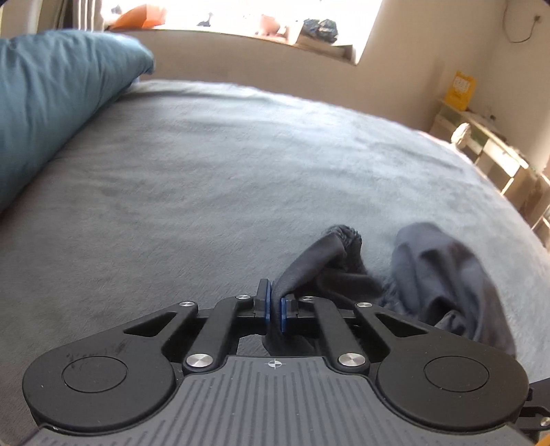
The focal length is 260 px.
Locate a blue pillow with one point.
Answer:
[51, 113]

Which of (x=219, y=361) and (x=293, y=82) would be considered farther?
(x=293, y=82)

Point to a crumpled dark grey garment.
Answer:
(439, 274)

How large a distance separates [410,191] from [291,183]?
241mm

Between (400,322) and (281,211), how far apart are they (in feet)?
0.698

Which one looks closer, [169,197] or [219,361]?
[219,361]

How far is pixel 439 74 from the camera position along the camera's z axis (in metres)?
1.179

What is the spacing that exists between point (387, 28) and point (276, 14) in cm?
76.5

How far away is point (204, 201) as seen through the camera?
0.861 feet

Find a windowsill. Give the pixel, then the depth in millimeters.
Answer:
(229,32), 965 millimeters

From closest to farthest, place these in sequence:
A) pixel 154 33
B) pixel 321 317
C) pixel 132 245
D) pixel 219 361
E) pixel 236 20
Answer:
pixel 219 361 → pixel 321 317 → pixel 132 245 → pixel 154 33 → pixel 236 20

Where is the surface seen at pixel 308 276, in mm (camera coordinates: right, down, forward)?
(18, 30, 143)

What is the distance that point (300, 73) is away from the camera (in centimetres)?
115.8

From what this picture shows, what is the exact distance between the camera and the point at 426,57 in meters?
1.118

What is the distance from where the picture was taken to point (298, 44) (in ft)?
3.693

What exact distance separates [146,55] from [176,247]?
46.5cm

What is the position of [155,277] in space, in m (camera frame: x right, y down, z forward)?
(-0.095, 0.042, 0.181)

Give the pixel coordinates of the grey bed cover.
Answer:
[206,189]

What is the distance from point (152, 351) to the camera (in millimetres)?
61

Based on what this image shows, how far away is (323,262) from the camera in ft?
0.497

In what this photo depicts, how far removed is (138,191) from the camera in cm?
24.6
